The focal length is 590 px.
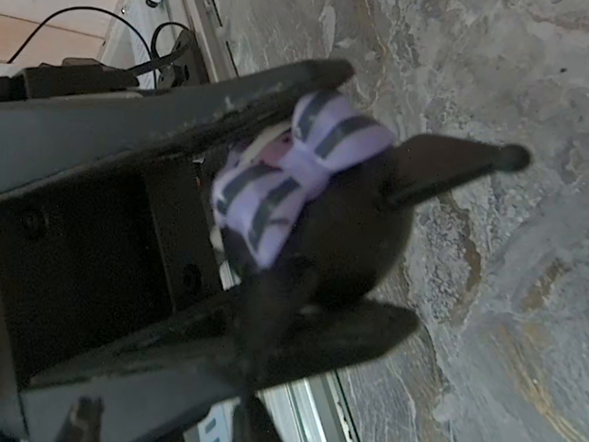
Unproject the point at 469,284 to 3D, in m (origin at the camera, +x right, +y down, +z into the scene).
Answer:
(0.066, 0.020, 0.264)

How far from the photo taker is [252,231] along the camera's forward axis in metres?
0.096

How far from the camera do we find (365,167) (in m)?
0.098

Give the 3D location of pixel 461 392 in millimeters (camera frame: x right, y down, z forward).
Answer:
(61, 59, 267)

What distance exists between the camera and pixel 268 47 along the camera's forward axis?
1.310 feet

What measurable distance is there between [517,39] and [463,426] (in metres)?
0.143

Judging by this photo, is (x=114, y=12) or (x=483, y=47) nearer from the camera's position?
(x=483, y=47)

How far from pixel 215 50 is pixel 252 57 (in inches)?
2.65

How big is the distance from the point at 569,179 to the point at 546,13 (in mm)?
58

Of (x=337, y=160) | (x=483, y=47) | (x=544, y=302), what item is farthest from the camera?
(x=483, y=47)

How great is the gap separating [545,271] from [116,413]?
17.3cm

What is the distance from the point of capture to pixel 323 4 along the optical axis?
350 millimetres

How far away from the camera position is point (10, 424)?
0.411ft

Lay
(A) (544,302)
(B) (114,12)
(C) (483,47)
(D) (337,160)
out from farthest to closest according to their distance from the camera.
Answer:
(B) (114,12), (C) (483,47), (A) (544,302), (D) (337,160)

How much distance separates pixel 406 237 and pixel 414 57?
0.656 feet

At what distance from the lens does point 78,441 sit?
8.4 cm

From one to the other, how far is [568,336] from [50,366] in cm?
17.6

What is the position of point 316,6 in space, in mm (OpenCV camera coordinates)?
(13, -123, 354)

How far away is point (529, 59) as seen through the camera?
0.242 m

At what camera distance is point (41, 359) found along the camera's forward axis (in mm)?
124

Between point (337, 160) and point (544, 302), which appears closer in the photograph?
point (337, 160)

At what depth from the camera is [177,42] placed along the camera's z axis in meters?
0.513

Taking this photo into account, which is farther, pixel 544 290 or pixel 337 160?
pixel 544 290
